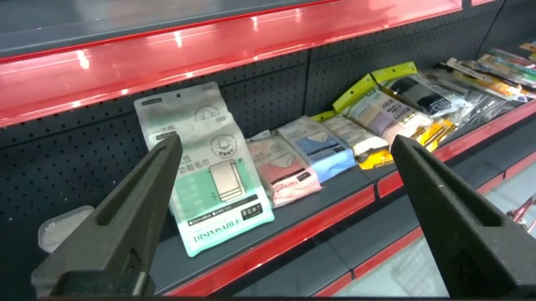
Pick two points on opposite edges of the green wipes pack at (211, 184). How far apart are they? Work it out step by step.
True size: about 32.1 cm
Opposite edges: (175, 91), (232, 237)
Size in the image = sqrt((232 - 175)^2 + (237 - 91)^2) = 157 px
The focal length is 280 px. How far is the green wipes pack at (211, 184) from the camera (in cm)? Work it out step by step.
Distance = focal length * true size / size in the image = 280 * 32.1 / 157 = 57.2 cm
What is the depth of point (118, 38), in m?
0.203
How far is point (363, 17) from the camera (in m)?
0.289
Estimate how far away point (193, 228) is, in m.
0.507
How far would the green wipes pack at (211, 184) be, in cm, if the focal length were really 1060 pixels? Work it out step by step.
Distance = focal length * true size / size in the image = 1060 * 32.1 / 157 = 216.7 cm
